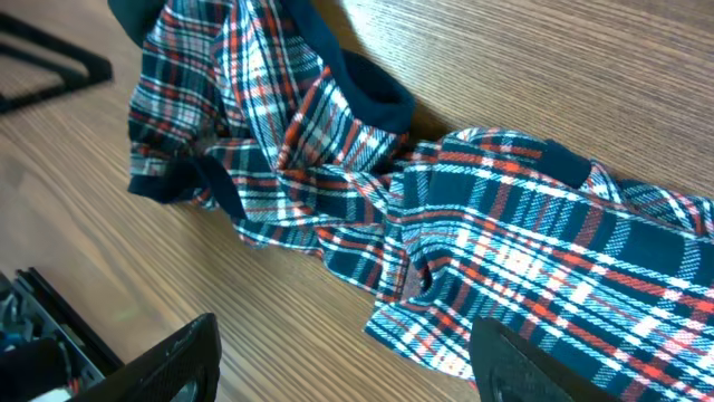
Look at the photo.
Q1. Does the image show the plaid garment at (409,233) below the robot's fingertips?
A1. no

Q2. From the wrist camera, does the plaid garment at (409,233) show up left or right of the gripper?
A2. right

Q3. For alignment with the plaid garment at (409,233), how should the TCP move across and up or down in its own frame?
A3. 3.5 centimetres to the right / 4.3 centimetres down

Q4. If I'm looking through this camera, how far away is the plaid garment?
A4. 22.9 centimetres

